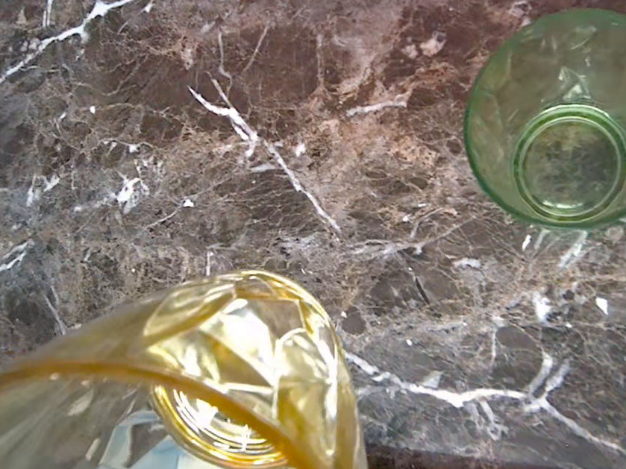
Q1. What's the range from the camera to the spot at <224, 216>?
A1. 0.378 meters

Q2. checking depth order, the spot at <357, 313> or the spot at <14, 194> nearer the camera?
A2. The spot at <357, 313>

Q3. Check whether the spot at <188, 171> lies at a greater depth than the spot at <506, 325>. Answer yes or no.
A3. Yes

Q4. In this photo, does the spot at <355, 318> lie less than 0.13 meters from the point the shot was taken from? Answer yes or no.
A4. No

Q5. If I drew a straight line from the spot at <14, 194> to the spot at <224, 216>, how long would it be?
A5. 0.238 meters

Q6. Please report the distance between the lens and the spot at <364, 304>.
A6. 0.321 meters

